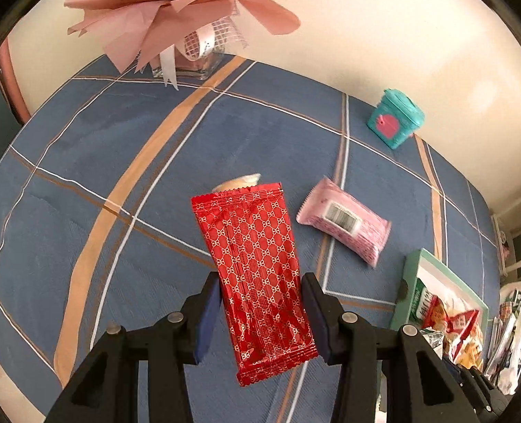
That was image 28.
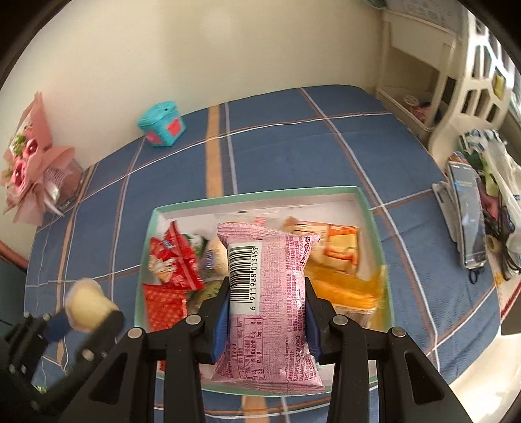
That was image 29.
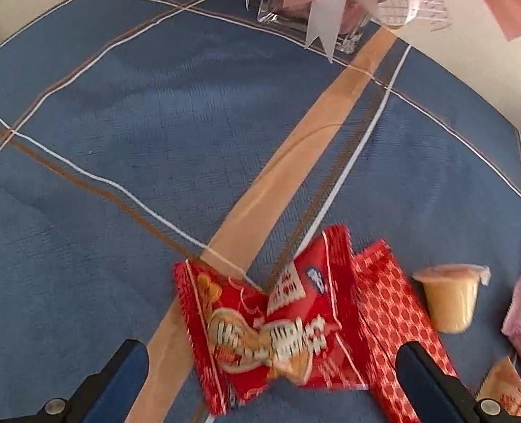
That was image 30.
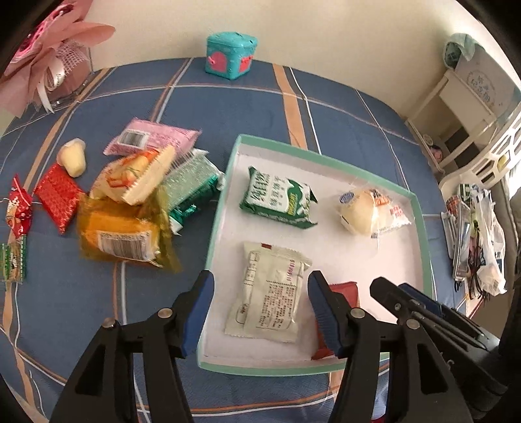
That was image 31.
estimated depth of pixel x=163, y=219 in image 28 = 19.0 cm
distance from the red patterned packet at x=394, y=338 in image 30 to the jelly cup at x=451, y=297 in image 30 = 4.0 cm
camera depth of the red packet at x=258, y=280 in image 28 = 11.5 cm
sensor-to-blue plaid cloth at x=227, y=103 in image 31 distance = 26.4 cm
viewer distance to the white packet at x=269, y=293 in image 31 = 16.1 cm
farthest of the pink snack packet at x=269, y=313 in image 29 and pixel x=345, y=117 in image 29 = pixel x=345, y=117 in image 29
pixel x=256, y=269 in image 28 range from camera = 11.7 cm
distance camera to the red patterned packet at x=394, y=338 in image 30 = 14.1 cm
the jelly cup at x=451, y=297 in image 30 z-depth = 13.8 cm
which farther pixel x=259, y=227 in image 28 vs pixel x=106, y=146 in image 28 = pixel x=106, y=146 in image 28
